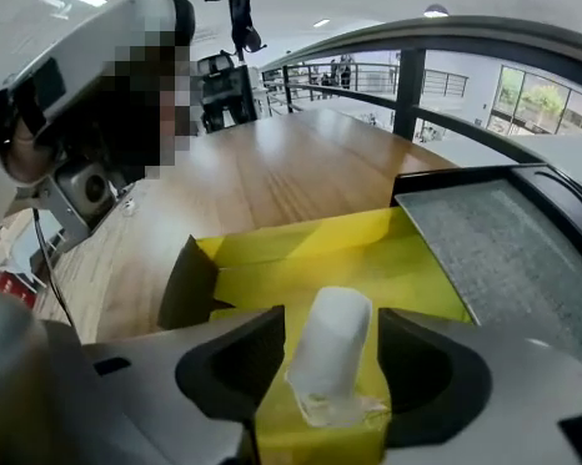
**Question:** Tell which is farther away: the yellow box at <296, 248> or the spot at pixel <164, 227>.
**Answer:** The spot at pixel <164, 227>.

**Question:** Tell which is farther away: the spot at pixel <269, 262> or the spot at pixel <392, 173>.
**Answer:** The spot at pixel <392, 173>.

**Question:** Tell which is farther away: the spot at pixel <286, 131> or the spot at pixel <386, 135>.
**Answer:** The spot at pixel <286, 131>.

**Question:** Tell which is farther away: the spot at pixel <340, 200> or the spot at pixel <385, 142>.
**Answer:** The spot at pixel <385, 142>.

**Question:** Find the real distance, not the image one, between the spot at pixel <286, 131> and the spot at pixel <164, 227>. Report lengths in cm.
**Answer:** 39.9 cm.

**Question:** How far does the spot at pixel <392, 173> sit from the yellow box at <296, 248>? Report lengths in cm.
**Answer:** 21.1 cm.

